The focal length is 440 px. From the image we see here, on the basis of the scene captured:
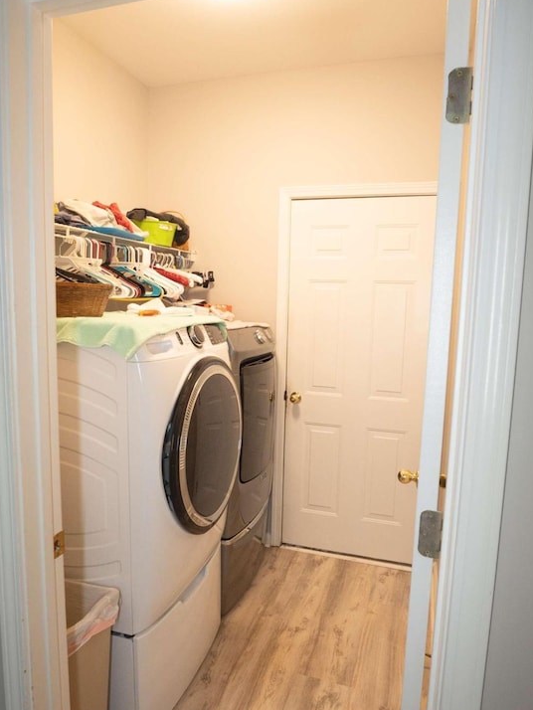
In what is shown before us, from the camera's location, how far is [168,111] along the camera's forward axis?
9.08ft

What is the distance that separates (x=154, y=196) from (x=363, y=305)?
4.95ft

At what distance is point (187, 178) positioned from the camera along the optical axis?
9.13 feet

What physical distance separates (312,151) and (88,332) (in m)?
1.83

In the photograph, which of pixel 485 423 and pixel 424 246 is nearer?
pixel 485 423

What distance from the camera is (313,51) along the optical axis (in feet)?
7.67

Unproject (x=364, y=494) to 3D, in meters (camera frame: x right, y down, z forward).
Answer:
(0.59, 0.84, 2.64)

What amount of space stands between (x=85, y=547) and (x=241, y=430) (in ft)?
2.46

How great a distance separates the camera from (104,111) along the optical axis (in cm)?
241

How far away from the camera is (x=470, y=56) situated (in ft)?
2.66

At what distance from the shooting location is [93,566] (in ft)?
4.62

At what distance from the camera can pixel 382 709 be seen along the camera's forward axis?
1628 millimetres

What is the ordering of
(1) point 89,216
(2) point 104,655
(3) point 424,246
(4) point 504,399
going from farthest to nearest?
(3) point 424,246 > (1) point 89,216 > (2) point 104,655 > (4) point 504,399

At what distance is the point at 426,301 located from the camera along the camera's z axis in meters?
2.44

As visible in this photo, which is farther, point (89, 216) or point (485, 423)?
point (89, 216)

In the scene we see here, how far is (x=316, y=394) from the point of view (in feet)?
8.79

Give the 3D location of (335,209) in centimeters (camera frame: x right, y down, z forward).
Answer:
(40, -83, 255)

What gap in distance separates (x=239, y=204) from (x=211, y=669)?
239 centimetres

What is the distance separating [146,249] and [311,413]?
4.39ft

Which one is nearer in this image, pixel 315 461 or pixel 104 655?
pixel 104 655

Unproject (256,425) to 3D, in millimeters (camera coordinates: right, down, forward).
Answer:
(-53, 356, 2229)

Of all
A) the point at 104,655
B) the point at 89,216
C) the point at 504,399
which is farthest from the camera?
the point at 89,216

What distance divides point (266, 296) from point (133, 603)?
180cm
